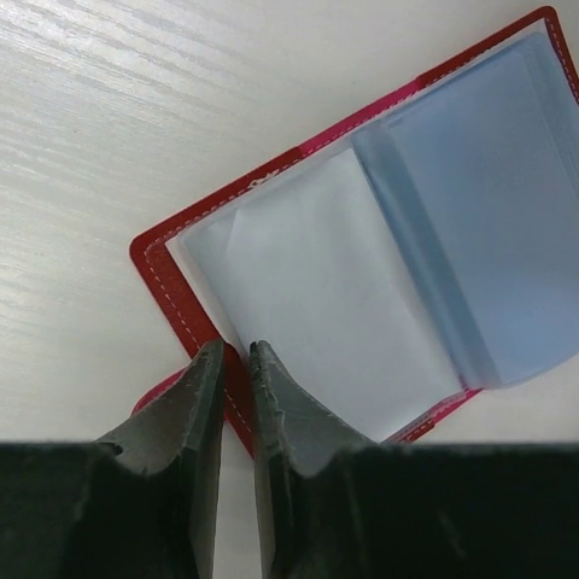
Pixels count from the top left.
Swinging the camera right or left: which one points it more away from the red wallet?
left

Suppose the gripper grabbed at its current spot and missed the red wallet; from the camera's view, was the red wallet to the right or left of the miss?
right

